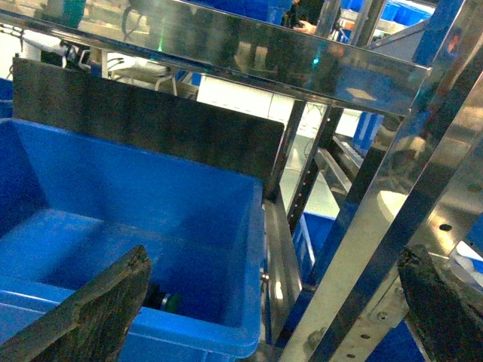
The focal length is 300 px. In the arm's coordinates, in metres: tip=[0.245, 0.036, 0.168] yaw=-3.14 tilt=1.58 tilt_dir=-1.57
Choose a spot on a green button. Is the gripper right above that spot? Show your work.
Green button: at (162, 301)
Spot straight below the gripper: below the picture
Error right in the picture ≈ -0.071 m
Error up in the picture ≈ 0.213 m
Picture right, in the arm's axes = (cos(yaw), sin(yaw)) = (cos(-3.14), sin(-3.14)) = (-1.000, -0.002)
Picture up, in the arm's axes = (-sin(yaw), cos(yaw)) = (0.002, -1.000)
Move = error right × picture right + error up × picture up = -0.071 × (-1.000, -0.002) + 0.213 × (0.002, -1.000) = (0.071, -0.213) m
Goal = tip + move = (0.245, 0.036) + (0.071, -0.213) = (0.316, -0.177) m
Distance to move = √(0.071² + (-0.213)²) = 0.225 m
Lined up (within 0.02 m)? 0.225 ≥ 0.02, so no
